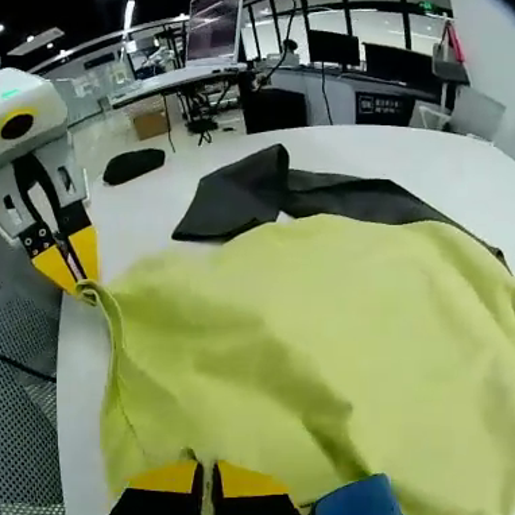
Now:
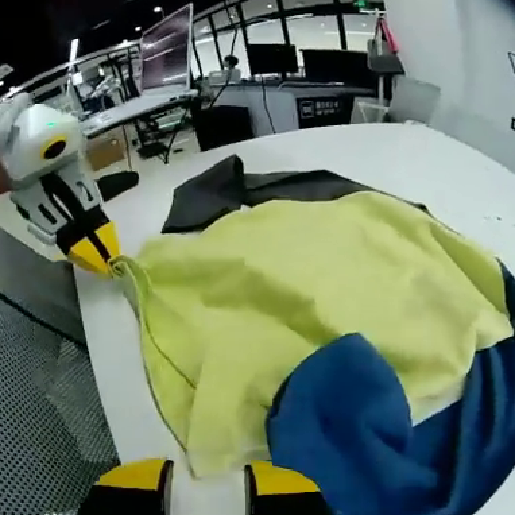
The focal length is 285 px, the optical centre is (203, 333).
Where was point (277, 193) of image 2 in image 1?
[328, 203]
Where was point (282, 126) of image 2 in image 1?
[339, 118]
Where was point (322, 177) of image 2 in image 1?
[386, 189]
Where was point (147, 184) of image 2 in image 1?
[174, 166]
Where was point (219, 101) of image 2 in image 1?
[273, 84]
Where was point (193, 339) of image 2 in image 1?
[174, 415]
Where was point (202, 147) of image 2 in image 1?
[249, 130]
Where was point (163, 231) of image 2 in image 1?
[174, 236]
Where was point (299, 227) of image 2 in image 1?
[350, 260]
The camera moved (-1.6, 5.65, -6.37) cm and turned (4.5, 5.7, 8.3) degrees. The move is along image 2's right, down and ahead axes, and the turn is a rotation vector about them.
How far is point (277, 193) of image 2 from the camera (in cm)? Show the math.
Same point in image 1: (328, 203)
Lens distortion: too large to triangulate
Depth: about 32.2 cm
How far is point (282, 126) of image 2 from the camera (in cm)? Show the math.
Same point in image 1: (339, 118)
Lens distortion: too large to triangulate
Depth: about 166.2 cm
